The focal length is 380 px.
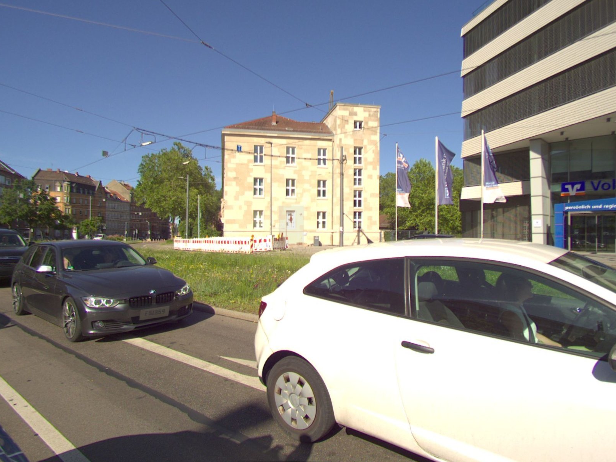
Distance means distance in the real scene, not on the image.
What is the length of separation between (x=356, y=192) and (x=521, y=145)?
1663 centimetres

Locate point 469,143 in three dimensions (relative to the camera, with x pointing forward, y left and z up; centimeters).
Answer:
(3505, -1433, 763)

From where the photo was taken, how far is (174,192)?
66588 millimetres

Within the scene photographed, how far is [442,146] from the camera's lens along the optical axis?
23578 mm

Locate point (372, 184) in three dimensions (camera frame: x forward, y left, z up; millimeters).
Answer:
(43294, -7193, 5036)

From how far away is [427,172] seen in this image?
67670 millimetres

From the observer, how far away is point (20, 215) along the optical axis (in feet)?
204

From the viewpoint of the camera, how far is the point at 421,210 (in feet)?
218

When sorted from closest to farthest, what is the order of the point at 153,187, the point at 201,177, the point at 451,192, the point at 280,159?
the point at 451,192 < the point at 280,159 < the point at 153,187 < the point at 201,177

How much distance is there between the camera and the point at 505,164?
3298 centimetres

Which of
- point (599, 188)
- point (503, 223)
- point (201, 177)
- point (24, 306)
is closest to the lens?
point (24, 306)

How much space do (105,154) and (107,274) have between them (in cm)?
1762

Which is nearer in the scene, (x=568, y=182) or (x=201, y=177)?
(x=568, y=182)

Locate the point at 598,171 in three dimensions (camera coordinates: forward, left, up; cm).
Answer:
(2878, -2087, 420)

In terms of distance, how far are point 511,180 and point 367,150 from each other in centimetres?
1541

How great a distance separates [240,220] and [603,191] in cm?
3180

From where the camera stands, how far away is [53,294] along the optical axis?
5.53 meters

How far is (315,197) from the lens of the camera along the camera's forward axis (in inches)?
1706

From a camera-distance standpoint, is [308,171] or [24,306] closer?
[24,306]

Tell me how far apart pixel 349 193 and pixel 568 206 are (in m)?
20.4

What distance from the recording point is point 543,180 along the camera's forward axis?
2926cm

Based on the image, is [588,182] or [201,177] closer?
[588,182]

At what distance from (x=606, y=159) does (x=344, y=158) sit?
62.3 feet
